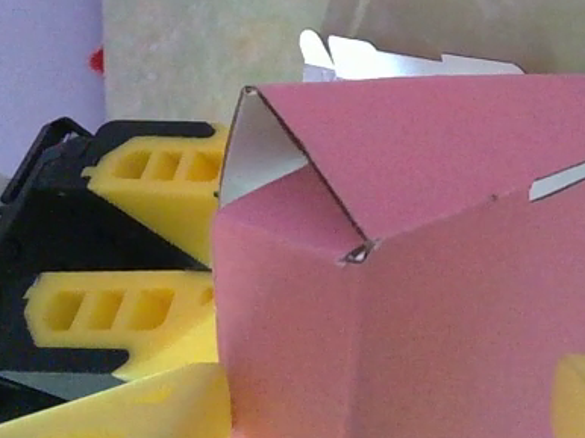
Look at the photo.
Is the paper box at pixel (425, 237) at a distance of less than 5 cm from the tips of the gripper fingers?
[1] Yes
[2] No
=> [1]
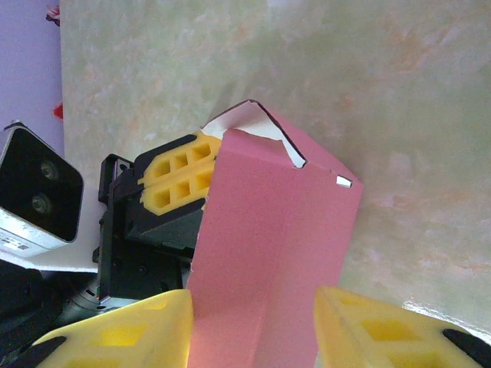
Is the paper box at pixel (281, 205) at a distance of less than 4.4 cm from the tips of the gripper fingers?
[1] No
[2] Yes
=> [2]
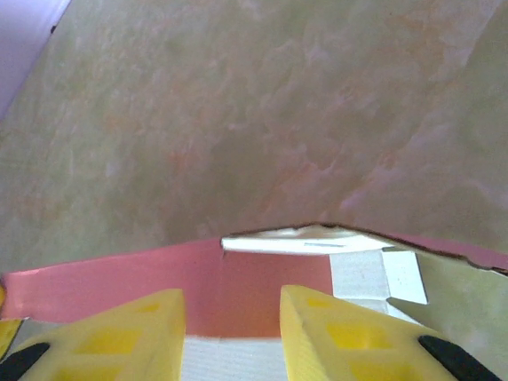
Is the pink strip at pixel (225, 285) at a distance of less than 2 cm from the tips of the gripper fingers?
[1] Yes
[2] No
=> [2]
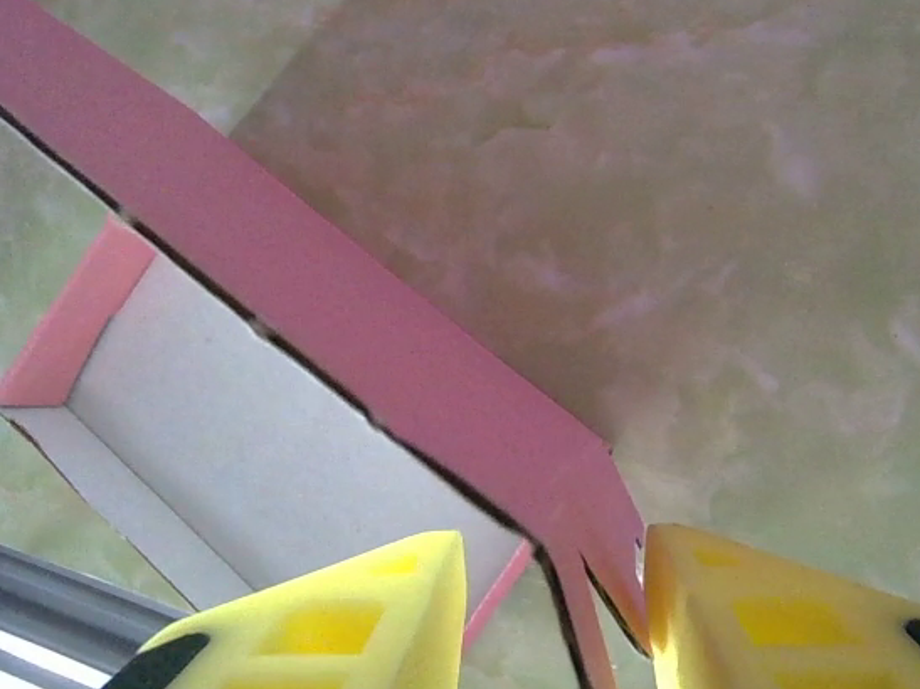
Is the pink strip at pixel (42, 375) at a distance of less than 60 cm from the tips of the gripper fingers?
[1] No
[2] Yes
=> [2]
